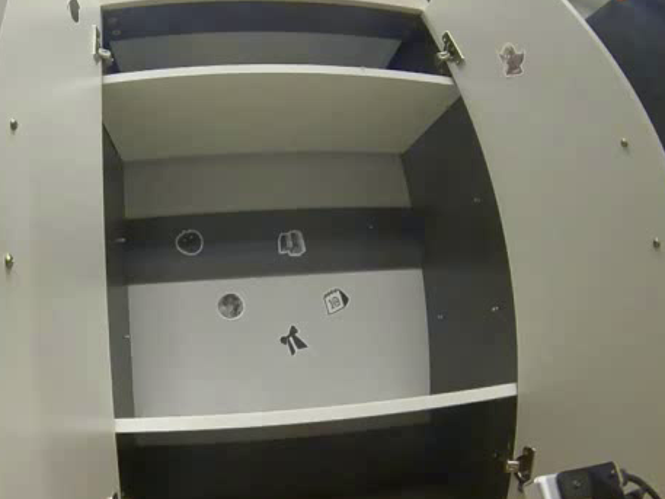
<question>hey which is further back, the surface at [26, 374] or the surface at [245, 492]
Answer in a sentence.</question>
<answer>Comparing the surface at [26, 374] with the surface at [245, 492], the object at greater depth is the surface at [245, 492].</answer>
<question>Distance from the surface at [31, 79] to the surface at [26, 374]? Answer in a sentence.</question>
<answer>A string stretched from the surface at [26, 374] to the surface at [31, 79] would measure 242mm.</answer>
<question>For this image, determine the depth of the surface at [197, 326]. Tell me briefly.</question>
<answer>Measured from the camera, the surface at [197, 326] is 660mm away.</answer>
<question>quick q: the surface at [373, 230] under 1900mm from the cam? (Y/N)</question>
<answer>Y.</answer>
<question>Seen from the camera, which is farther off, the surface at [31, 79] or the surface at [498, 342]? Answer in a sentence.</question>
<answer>In terms of distance to the camera, between the surface at [31, 79] and the surface at [498, 342] the larger belongs to the surface at [498, 342].</answer>
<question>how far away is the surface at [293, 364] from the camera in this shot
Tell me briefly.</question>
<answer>From the lens, the surface at [293, 364] is about 690mm away.</answer>
